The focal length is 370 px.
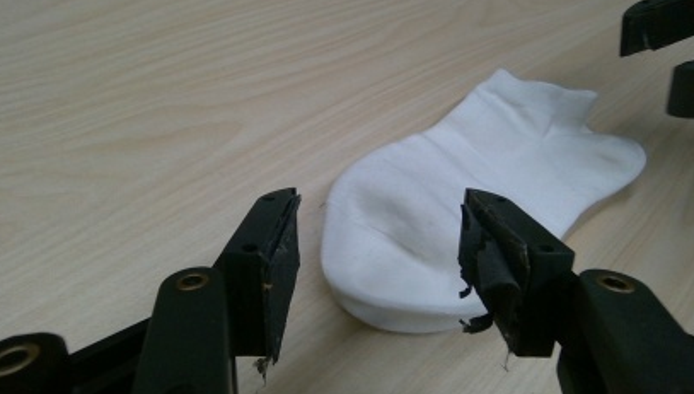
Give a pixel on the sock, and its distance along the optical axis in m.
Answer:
[428,198], 0.148 m

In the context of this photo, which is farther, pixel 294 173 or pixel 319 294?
pixel 294 173

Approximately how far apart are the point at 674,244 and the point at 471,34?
0.18 m

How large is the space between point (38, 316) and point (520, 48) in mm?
309

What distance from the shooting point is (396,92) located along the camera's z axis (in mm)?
213

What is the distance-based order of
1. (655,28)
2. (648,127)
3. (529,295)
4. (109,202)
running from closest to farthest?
1. (529,295)
2. (109,202)
3. (655,28)
4. (648,127)

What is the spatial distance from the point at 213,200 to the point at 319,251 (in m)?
0.05

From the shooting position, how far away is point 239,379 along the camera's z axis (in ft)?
0.38

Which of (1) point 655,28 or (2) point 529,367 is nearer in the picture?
(2) point 529,367

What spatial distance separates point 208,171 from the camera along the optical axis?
0.16 meters

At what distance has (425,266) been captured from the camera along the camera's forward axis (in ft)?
0.43

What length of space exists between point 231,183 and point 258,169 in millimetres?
14

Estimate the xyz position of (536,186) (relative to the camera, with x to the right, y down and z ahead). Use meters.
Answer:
(0.092, -0.005, 0.179)

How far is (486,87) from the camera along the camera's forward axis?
0.21m

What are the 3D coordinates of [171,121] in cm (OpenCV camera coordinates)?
(-8.2, -3.5, 17.2)

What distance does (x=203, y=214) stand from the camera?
14.7 centimetres

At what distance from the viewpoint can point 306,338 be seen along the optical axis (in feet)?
0.41

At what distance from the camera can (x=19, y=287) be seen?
0.394ft
